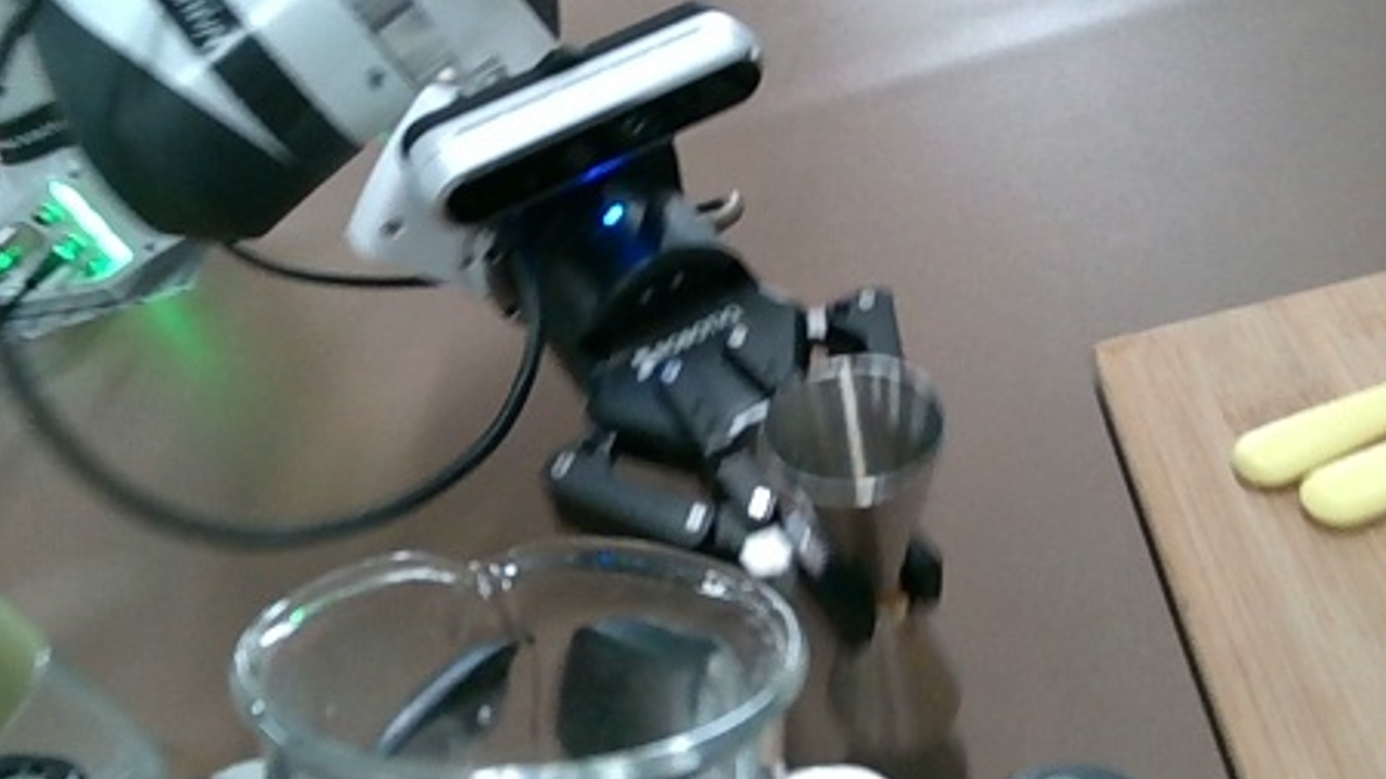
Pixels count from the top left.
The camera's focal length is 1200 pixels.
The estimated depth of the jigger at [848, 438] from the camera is 29.9 centimeters.
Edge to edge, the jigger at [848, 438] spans 4.1 centimeters.
